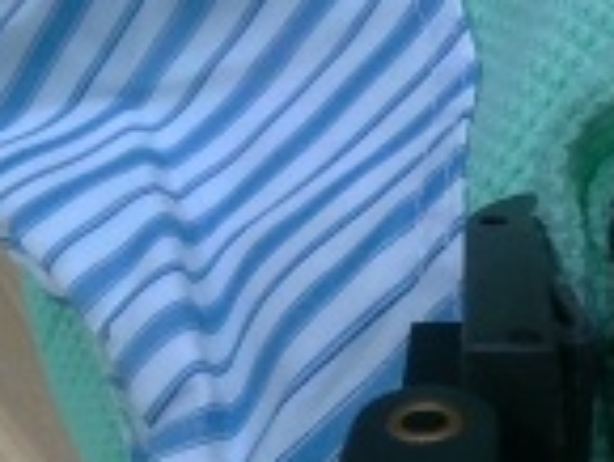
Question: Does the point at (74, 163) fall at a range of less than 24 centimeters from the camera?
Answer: Yes

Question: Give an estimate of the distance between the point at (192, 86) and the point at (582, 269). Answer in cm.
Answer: I'd say 9.4 centimeters.

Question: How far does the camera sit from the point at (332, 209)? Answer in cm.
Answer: Looks like 14.3 centimeters.

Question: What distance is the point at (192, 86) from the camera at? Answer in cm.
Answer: Somewhere near 16.7 centimeters.

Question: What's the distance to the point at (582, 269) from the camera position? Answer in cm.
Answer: Looks like 9.2 centimeters.

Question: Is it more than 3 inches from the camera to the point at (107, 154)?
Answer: Yes

